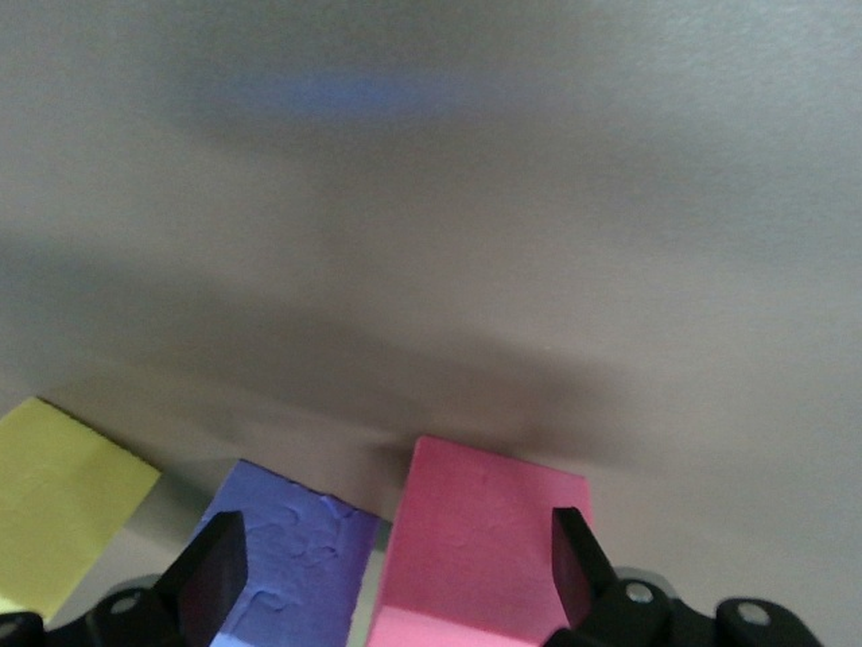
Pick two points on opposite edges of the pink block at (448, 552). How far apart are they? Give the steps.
Physical size ~ 4.5 cm
Edge pixels: (391, 539), (551, 577)
Apparent size = sqrt((551 - 391)**2 + (577 - 539)**2) = 164 px
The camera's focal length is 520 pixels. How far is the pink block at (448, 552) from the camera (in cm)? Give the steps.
Distance from the camera = focal length * physical size / apparent size = 520 * 4.5 / 164 = 14.3 cm
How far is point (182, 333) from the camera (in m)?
0.17
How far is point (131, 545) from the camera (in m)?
0.25
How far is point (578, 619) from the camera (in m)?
0.11
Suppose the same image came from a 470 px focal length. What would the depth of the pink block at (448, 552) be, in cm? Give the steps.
Distance from the camera = focal length * physical size / apparent size = 470 * 4.5 / 164 = 12.9 cm
